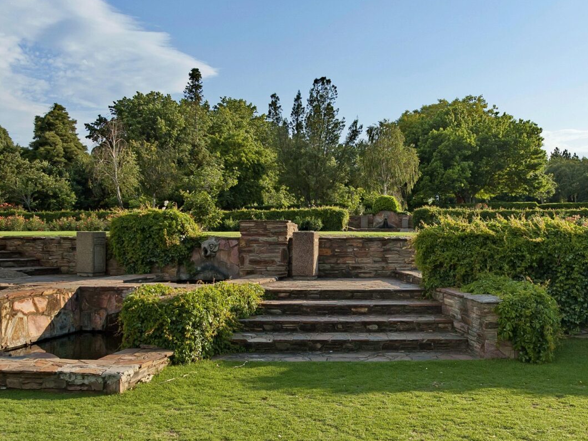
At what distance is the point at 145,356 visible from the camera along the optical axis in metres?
5.17

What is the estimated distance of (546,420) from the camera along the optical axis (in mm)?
3484

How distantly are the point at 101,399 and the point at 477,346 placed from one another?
413 centimetres

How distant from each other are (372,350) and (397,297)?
1.64 meters

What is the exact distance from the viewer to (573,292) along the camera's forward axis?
6332mm

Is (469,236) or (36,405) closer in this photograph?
(36,405)

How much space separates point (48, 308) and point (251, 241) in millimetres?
3568

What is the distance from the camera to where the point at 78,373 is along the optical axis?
455 centimetres

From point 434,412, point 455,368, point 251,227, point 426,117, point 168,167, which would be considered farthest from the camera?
point 426,117

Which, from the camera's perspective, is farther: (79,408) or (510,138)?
(510,138)

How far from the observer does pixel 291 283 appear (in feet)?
26.8

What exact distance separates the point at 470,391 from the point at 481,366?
0.94 metres

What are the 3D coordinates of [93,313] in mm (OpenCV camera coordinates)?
(-3288, 1544, 8206)

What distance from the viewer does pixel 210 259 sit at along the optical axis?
9953 millimetres

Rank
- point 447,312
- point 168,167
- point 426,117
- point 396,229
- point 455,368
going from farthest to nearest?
point 426,117 > point 168,167 > point 396,229 > point 447,312 > point 455,368

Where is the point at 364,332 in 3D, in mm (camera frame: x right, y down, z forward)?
(947, 1491, 6300)

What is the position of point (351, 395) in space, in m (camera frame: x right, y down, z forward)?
(0.52, 1.56, 4.21)

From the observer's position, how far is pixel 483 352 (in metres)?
5.52

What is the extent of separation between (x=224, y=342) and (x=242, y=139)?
32841 millimetres

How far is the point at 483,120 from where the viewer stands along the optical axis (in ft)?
142

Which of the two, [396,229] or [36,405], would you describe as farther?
[396,229]

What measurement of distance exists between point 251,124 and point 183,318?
45.4 meters

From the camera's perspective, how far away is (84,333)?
318 inches
